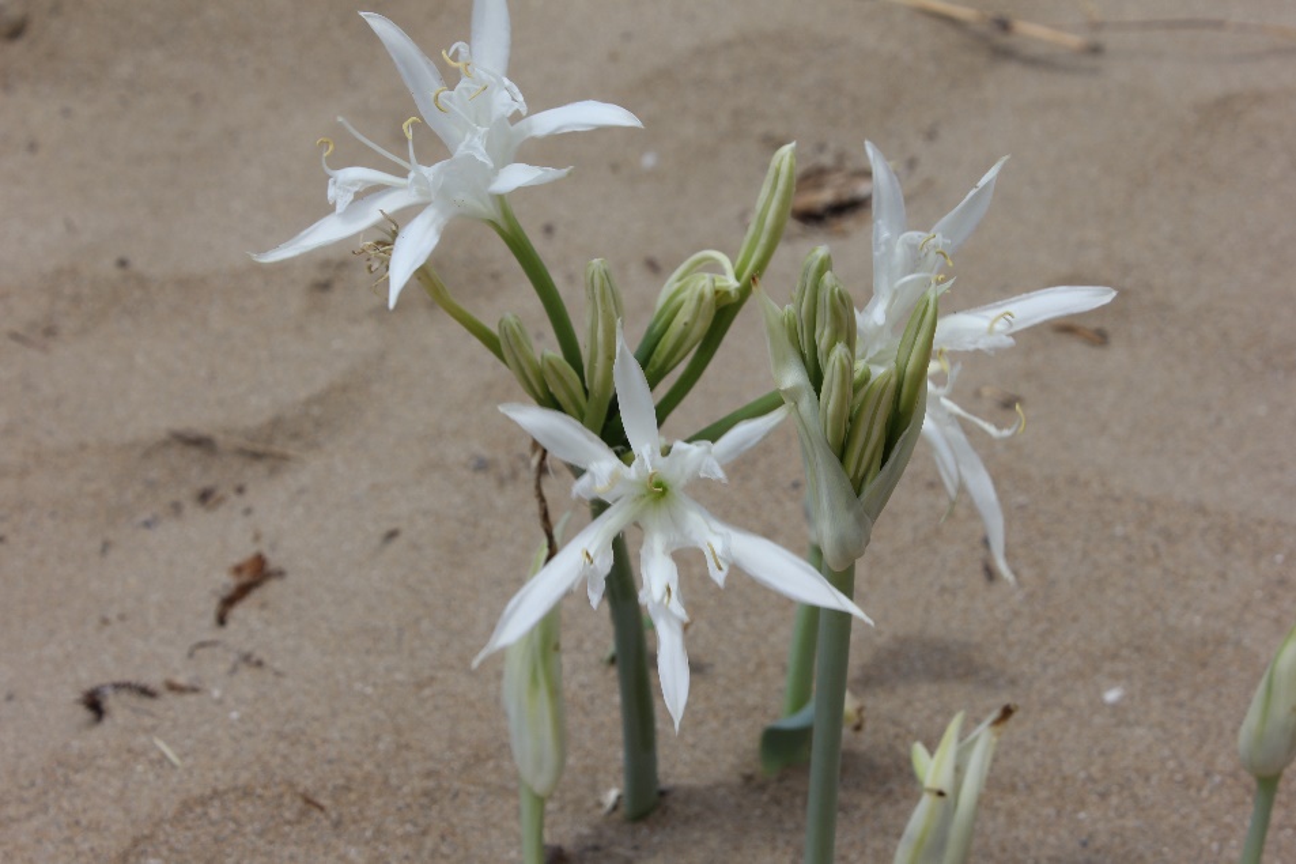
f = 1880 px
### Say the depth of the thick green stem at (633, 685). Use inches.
19.9

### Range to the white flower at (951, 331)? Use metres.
0.454

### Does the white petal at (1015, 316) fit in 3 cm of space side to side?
Yes

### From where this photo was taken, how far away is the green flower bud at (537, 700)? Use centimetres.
47.9

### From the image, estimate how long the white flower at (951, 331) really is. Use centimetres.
11.0

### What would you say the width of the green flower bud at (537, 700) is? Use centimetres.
1.5

